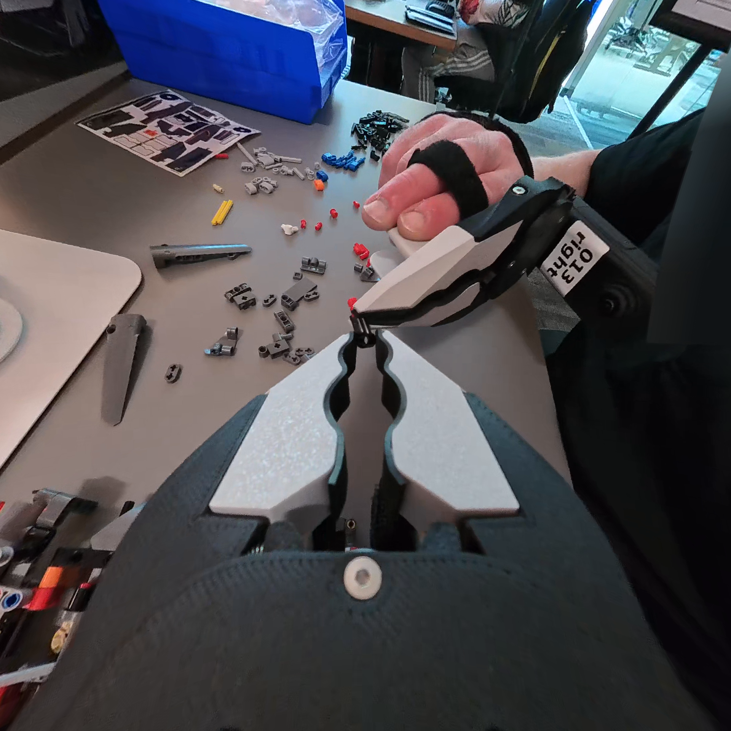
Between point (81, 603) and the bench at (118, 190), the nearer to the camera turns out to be point (81, 603).
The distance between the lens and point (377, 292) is 14.1cm.
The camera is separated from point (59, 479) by 18.7cm.
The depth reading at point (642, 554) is 20.8cm.
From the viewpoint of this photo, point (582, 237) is 19.2cm away.
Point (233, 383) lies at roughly 23.8cm from the camera.
